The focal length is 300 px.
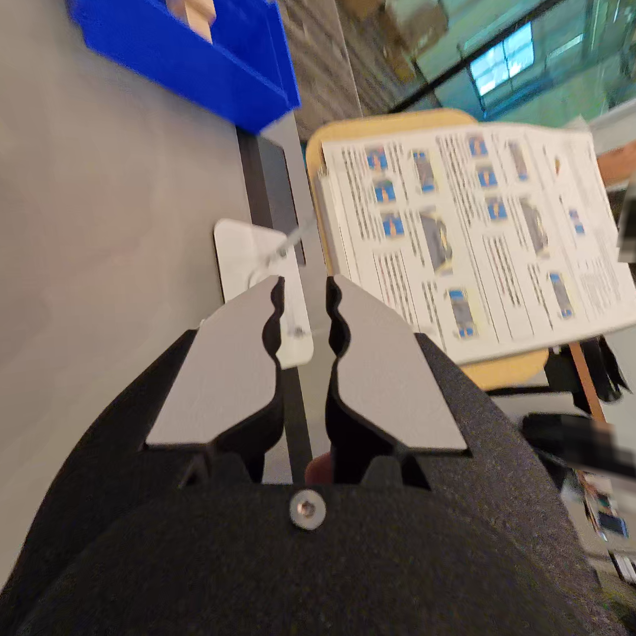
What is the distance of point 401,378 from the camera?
0.261 ft

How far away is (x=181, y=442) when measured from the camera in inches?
2.47

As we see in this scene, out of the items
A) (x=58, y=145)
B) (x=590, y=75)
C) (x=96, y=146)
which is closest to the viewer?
(x=58, y=145)

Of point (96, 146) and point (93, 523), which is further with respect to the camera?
point (96, 146)

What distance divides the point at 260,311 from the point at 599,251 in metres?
0.517

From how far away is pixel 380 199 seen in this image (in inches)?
13.89

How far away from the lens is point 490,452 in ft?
0.213

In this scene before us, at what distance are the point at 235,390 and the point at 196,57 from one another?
1.551ft

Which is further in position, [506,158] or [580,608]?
[506,158]

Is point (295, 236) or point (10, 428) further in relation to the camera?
point (295, 236)

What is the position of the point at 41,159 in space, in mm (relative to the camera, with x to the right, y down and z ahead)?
(-271, -155, 273)

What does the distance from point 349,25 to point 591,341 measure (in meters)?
4.291

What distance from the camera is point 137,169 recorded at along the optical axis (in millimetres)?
347

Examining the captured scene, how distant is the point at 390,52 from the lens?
4.417 m

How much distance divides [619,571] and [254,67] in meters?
3.418

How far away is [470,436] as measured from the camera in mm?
68

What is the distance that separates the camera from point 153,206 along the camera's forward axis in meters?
0.354

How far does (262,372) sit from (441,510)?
4.8cm

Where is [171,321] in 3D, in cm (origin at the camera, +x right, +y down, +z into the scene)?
(-17.2, 0.3, 34.3)

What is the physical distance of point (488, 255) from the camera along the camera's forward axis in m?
0.361

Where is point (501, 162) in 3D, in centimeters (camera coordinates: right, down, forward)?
(23.3, -19.9, 38.2)

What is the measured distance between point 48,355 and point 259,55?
590 millimetres

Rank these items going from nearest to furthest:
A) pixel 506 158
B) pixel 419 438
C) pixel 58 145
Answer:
pixel 419 438 → pixel 58 145 → pixel 506 158
